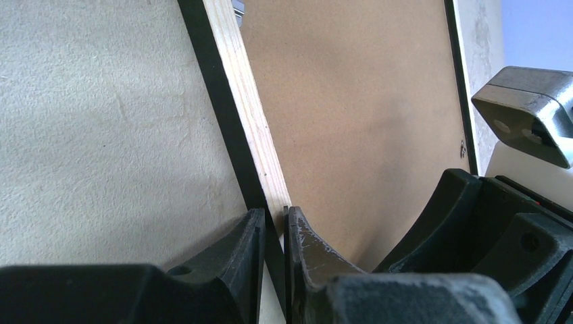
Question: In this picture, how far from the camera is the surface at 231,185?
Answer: The depth is 0.152 m.

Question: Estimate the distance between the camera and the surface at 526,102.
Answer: Roughly 0.121 m.

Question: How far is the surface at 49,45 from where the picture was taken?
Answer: 0.103 m from the camera.

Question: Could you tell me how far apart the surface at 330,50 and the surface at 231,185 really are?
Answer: Just about 0.116 m.

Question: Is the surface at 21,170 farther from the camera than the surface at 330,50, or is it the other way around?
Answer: It would be the surface at 330,50.

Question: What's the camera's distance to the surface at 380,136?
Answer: I'd say 0.238 m.

